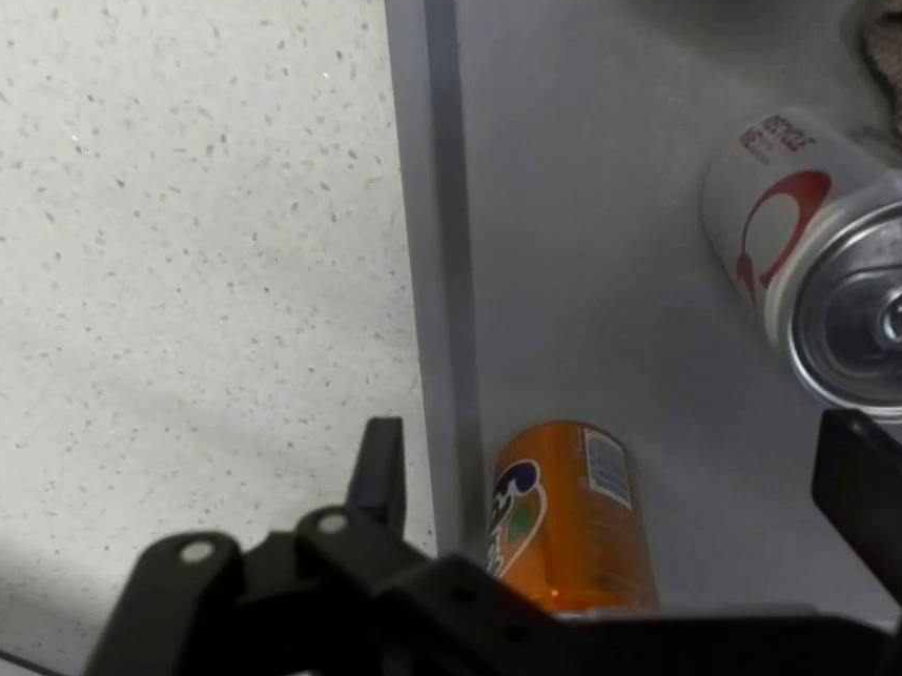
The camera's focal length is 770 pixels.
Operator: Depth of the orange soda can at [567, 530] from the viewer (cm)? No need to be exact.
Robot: roughly 25cm
